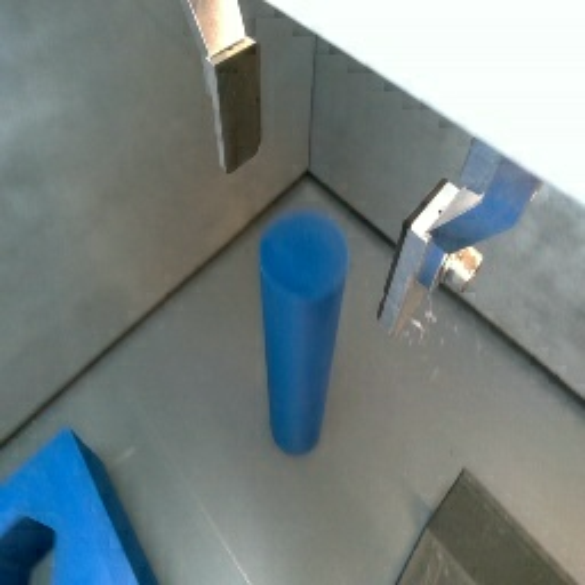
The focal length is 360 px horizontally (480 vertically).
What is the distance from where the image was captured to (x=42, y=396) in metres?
0.276

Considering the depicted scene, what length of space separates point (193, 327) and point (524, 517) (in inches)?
10.92

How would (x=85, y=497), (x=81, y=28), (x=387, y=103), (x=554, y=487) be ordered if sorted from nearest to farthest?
(x=85, y=497), (x=554, y=487), (x=81, y=28), (x=387, y=103)

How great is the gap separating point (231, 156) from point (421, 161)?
25.5 cm

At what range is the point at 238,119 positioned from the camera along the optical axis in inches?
5.42

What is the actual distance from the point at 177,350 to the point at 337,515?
164 mm

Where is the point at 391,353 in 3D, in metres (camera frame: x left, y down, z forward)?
(-0.092, 0.038, 0.309)

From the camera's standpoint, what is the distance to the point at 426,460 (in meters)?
0.267

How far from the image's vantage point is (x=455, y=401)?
0.288 metres

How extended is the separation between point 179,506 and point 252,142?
20.0 cm

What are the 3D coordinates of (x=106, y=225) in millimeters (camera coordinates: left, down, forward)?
(150, -44, 297)

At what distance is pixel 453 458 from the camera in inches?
10.54

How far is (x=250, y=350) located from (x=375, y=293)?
0.125 metres

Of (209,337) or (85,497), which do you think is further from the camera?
(209,337)

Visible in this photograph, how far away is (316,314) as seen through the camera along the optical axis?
0.157m

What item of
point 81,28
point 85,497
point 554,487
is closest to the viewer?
point 85,497

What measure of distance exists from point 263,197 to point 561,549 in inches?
12.81

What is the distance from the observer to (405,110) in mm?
346

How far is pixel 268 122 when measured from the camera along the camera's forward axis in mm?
376

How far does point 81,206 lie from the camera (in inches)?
11.28

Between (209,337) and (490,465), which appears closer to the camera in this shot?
(490,465)

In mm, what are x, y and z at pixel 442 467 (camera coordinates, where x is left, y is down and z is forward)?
(-116, 96, 264)
